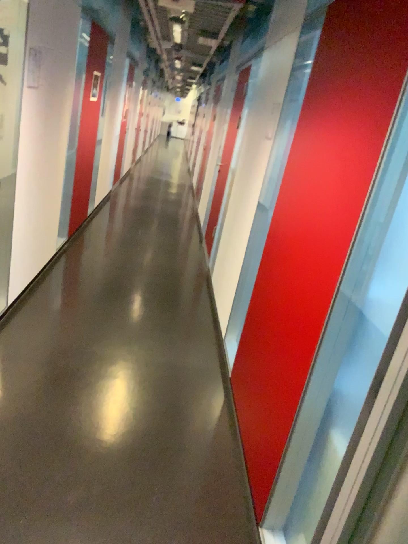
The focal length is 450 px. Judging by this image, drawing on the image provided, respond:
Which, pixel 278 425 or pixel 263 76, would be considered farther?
pixel 263 76

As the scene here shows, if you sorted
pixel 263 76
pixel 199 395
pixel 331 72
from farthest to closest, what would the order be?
1. pixel 263 76
2. pixel 199 395
3. pixel 331 72

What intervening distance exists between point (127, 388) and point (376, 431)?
1953 mm

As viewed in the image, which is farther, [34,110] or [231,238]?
[231,238]

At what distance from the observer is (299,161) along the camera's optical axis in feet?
6.81

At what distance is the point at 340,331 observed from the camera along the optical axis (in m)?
1.49

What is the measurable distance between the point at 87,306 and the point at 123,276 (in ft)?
2.63

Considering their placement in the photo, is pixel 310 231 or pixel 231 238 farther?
pixel 231 238

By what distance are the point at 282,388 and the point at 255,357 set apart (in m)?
0.44

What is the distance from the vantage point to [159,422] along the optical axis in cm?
237

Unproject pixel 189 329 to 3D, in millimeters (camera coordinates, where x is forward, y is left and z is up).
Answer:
(3494, 110, -493)

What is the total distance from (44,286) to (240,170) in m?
1.83

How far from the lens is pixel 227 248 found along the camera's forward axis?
3371 mm

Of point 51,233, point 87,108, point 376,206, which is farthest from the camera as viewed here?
point 87,108

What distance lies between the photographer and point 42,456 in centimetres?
198

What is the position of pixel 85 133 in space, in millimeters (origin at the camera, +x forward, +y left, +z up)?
(4742, 1250, 1396)

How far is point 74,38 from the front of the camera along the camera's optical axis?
3732mm

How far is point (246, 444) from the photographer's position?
209 centimetres

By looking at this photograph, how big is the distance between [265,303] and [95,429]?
105 cm

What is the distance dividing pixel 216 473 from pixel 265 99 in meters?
2.28

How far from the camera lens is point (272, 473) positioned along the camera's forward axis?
5.68 ft

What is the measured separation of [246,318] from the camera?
8.25 ft

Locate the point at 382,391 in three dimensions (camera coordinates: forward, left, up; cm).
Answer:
(85, -34, -24)
